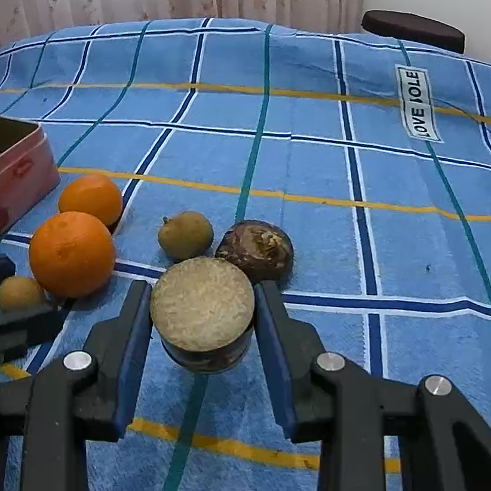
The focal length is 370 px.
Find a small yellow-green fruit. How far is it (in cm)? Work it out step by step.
Position in the image: (184, 236)
Edge pixels: (160, 244), (211, 227)
Size in the image = √((211 - 160)² + (244 - 227)²) = 54 px
Actual size ≈ 2.9 cm
Distance = focal length · actual size / size in the image = 370 · 2.9 / 54 = 19.9 cm
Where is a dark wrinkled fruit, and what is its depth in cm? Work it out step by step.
Position in the image: (257, 247)
Edge pixels: (229, 229), (290, 273)
Size in the image = √((290 - 229)² + (273 - 229)²) = 75 px
Actual size ≈ 3.8 cm
Distance = focal length · actual size / size in the image = 370 · 3.8 / 75 = 18.7 cm
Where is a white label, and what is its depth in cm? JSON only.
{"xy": [413, 80], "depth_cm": 31.2}
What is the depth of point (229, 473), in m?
0.108
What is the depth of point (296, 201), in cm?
23.0
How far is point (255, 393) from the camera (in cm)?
13.4
